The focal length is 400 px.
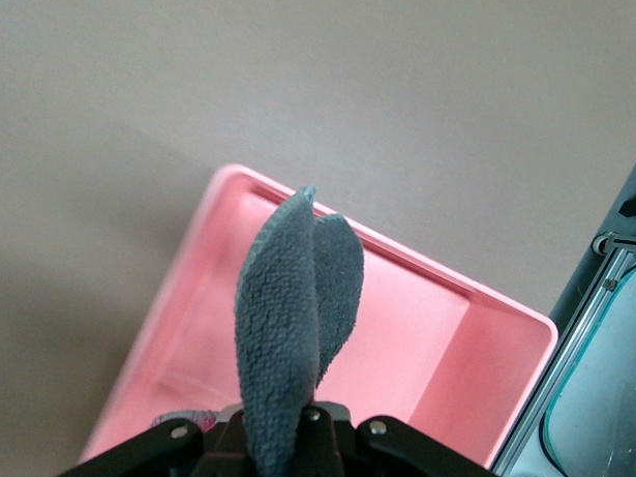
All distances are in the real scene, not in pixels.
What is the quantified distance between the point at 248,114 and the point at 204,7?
8.9cm

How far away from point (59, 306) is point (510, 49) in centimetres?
43.3

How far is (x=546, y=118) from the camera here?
345mm

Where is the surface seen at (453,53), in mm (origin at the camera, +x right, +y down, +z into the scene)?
(114, -156, 333)

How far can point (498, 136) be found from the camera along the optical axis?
0.34m

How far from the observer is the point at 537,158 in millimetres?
348

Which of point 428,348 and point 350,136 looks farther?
point 428,348

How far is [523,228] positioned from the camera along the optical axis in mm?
353

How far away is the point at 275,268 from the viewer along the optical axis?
115 millimetres

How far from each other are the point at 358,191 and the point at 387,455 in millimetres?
255

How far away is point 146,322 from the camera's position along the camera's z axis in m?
0.33

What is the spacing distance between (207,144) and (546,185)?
294 millimetres

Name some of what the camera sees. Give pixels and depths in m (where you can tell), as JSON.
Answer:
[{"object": "cloth", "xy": [293, 338], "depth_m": 0.110}, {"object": "bin", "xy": [398, 257]}]

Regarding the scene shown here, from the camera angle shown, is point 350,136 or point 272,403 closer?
point 272,403

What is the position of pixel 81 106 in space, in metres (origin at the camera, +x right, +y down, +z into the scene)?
(-0.186, -0.104, 0.311)

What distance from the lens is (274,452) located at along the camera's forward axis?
0.320ft

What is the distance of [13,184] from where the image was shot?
312mm

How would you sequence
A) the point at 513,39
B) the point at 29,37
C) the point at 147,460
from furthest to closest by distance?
1. the point at 513,39
2. the point at 29,37
3. the point at 147,460
